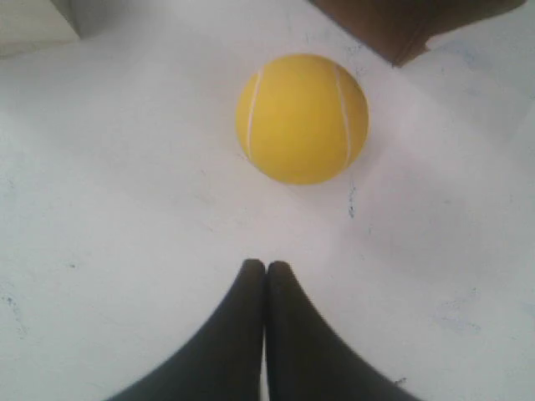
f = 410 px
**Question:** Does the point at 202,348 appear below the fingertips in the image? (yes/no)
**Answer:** yes

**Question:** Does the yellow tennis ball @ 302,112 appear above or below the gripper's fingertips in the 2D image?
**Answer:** above

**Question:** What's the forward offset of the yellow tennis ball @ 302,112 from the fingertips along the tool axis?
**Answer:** 5.8 cm

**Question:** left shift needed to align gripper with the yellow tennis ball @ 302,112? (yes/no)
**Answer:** no

